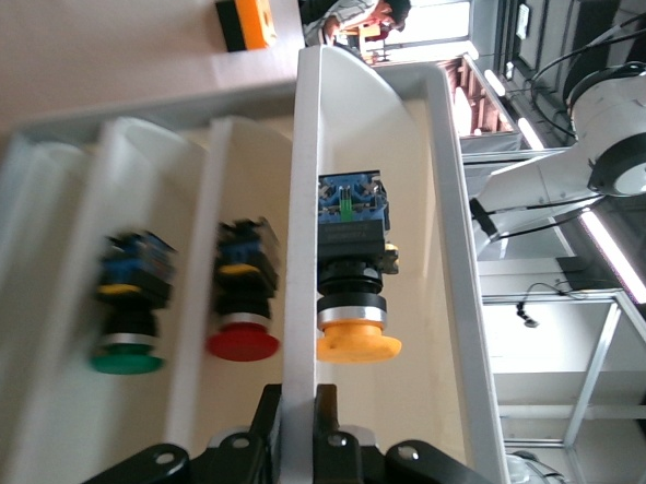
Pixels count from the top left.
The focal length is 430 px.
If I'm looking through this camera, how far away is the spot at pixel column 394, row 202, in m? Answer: 0.258 m
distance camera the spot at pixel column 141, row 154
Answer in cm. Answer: 28.1 cm
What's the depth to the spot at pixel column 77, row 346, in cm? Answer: 22.0 cm
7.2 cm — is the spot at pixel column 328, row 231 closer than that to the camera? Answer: Nope
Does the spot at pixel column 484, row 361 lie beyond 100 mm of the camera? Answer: Yep
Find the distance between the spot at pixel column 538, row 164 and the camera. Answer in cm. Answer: 69.6 cm
